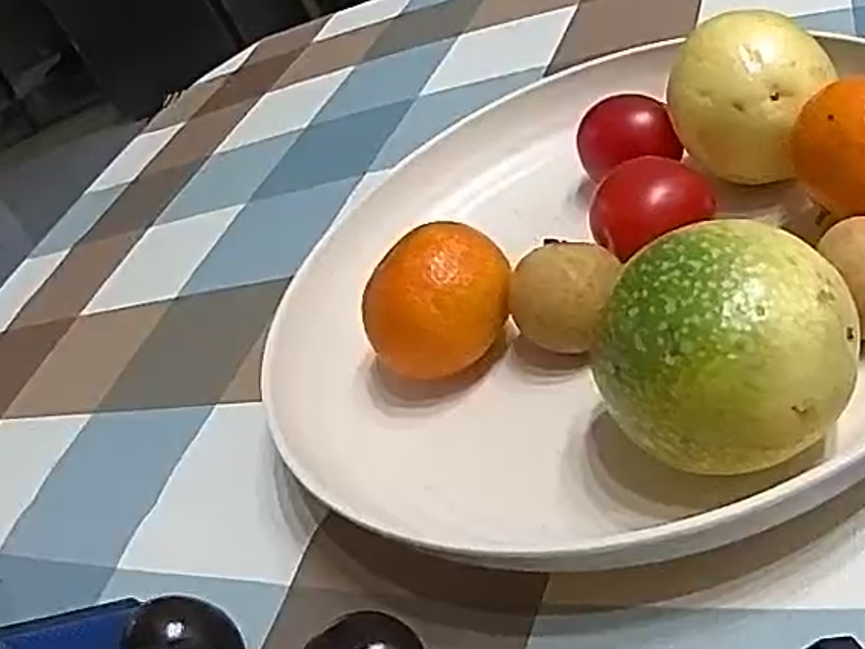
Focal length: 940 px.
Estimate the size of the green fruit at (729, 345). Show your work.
Physical size ≈ 4.6 cm
Edge pixels: (696, 473), (761, 224)
Size in the image = √((761 - 696)² + (473 - 224)²) = 257 px
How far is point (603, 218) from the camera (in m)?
0.23
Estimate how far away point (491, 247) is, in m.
0.23
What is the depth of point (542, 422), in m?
0.22
